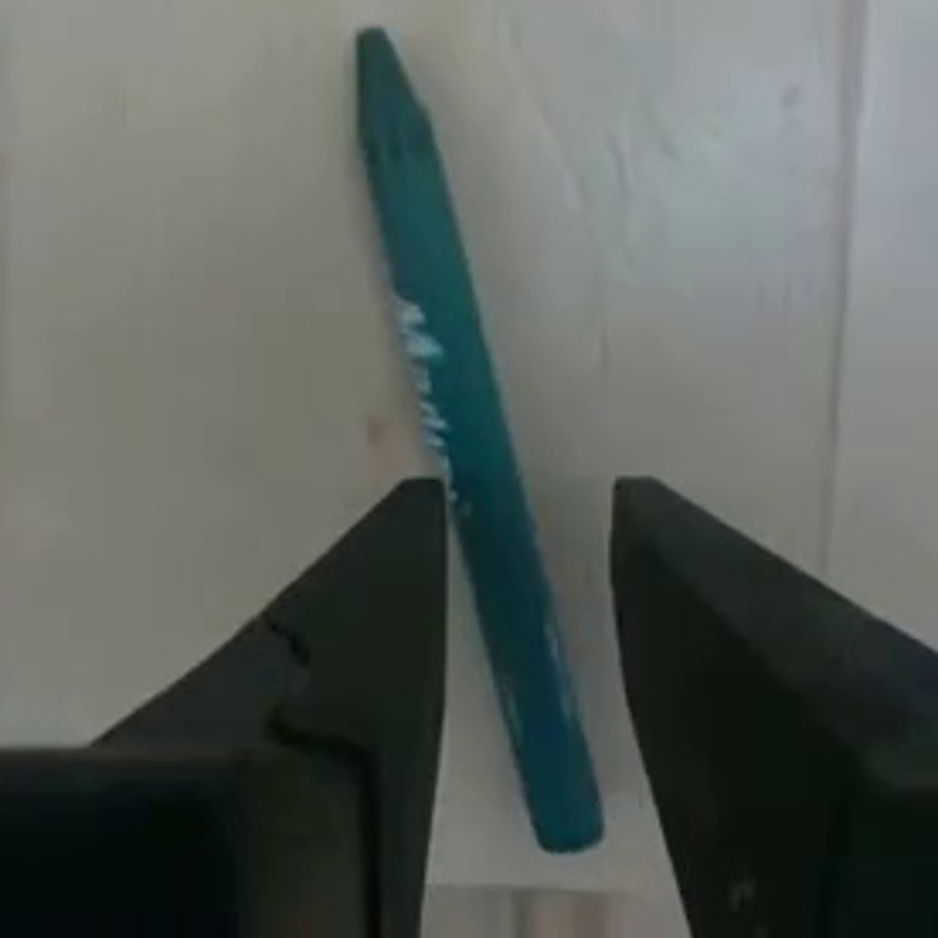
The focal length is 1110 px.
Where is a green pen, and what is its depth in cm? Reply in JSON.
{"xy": [443, 361], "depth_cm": 11.4}
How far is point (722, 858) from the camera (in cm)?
7.8
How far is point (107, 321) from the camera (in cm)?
11.6
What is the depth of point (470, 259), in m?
0.117
